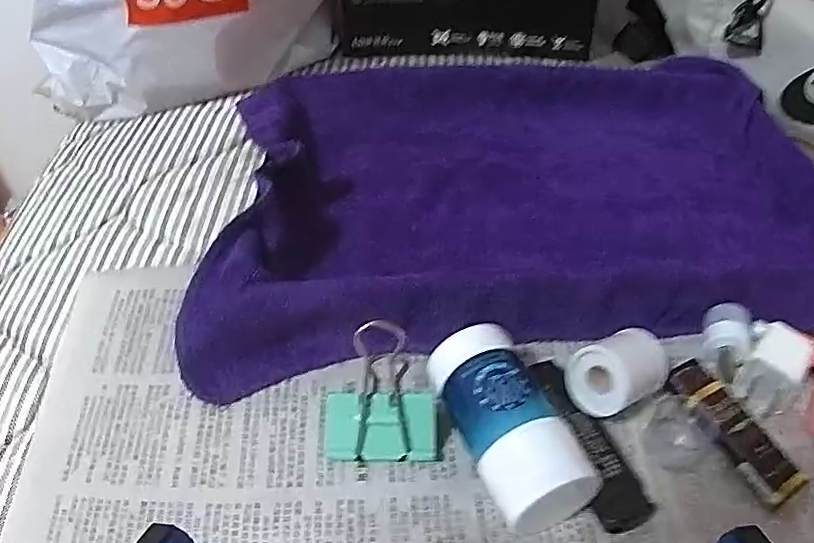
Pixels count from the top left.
Q1. To avoid crossing, the arm entering from the image's right edge should take which object, the white plug or the mint binder clip?
A1. The white plug

Q2. Does a push to the right in the image carry the white roll away from or toward the white plug?
A2. Toward

Q3. Which way, left or right, should the view swing so the shot moves off the white roll and onto the mint binder clip?
A3. Left

